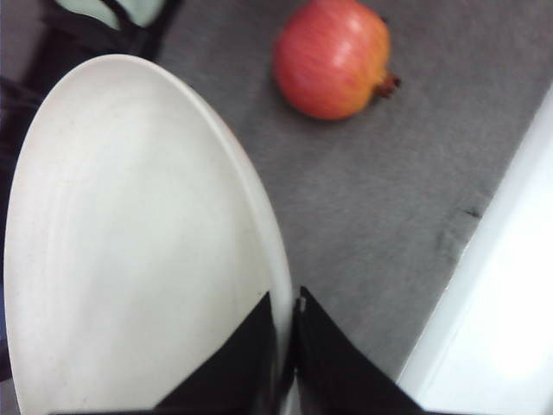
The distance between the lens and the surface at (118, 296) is 19.6 centimeters.
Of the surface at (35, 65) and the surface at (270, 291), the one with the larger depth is the surface at (35, 65).
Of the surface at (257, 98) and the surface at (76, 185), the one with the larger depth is the surface at (257, 98).
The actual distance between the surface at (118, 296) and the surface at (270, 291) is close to 11.7 centimeters.
